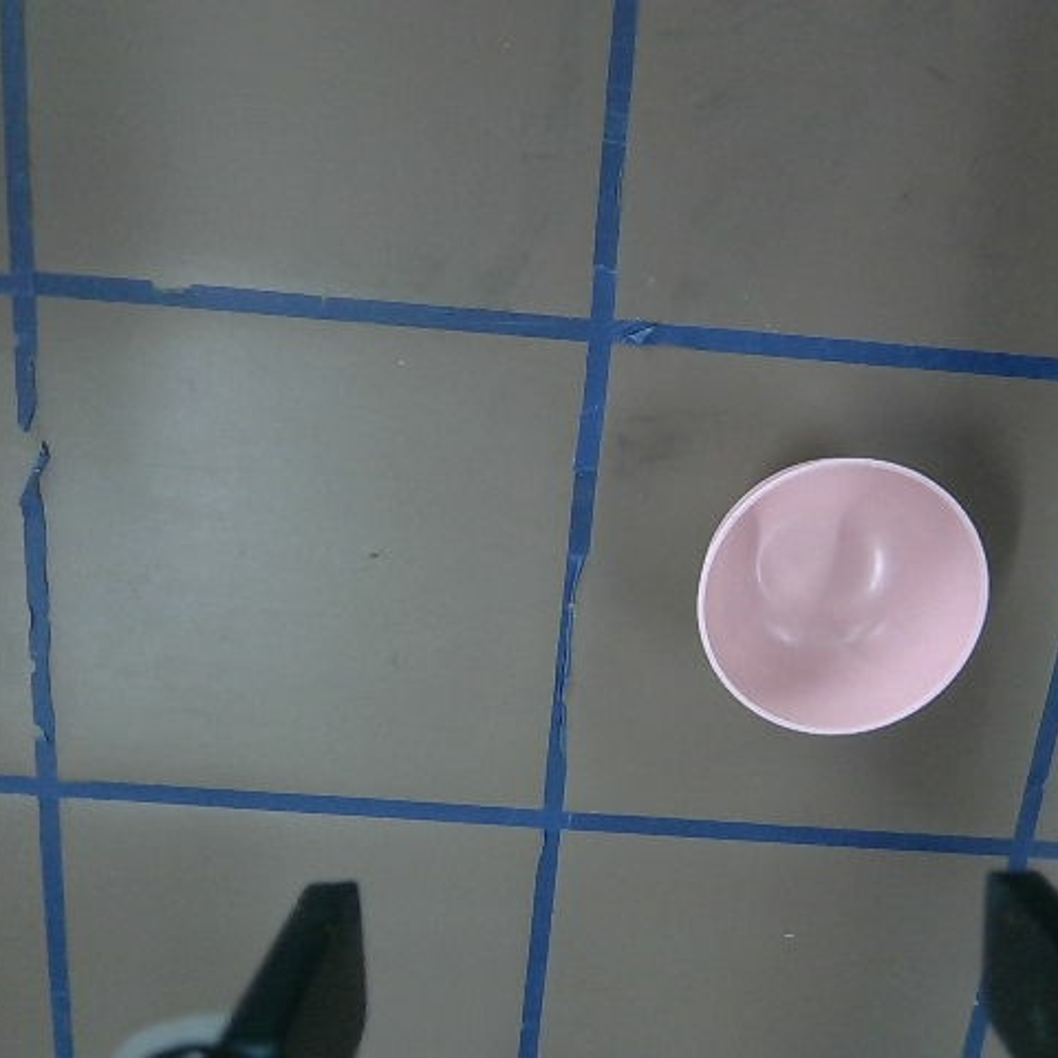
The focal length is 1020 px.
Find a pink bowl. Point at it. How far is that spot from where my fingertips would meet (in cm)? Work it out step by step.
Where the fingertips would meet: at (667, 900), depth ≈ 16.0 cm
Pink bowl: at (843, 583), depth ≈ 46.7 cm
Forward = object depth - fingertip depth = 46.7 - 16.0 = 30.7 cm
Right of the fingertips ≈ 10.4 cm
Down from the fingertips ≈ -3.5 cm
Distance = √(forward² + right² + down²) = √(30.7² + 10.4² + (-3.5)²) = 32.6 cm
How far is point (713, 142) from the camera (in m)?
0.418
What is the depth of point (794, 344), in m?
0.442
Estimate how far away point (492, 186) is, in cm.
42.1
